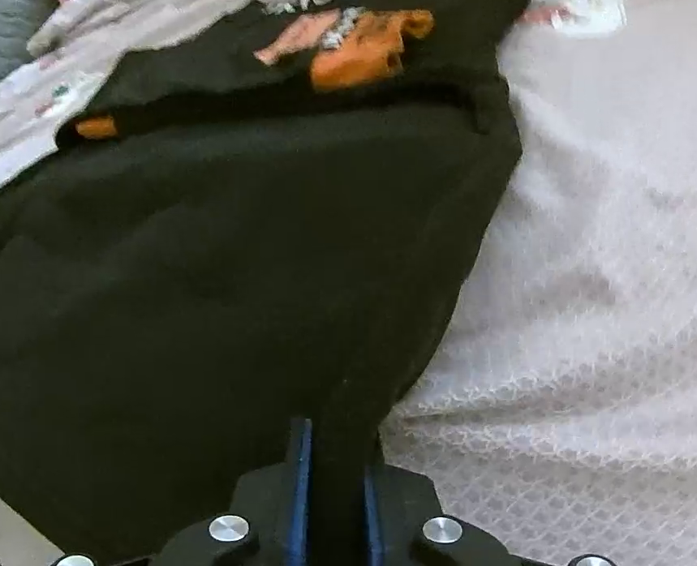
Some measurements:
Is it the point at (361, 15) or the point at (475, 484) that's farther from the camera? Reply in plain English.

The point at (361, 15) is deeper.

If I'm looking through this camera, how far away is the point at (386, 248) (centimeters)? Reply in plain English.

The point at (386, 248) sits about 16.8 cm away.

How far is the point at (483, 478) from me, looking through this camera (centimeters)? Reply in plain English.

Maybe 11.9 cm.

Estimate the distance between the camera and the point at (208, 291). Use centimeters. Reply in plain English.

It's 18.0 cm away.

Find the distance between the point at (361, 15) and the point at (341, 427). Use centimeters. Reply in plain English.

About 29.5 cm.

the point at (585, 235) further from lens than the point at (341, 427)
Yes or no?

yes

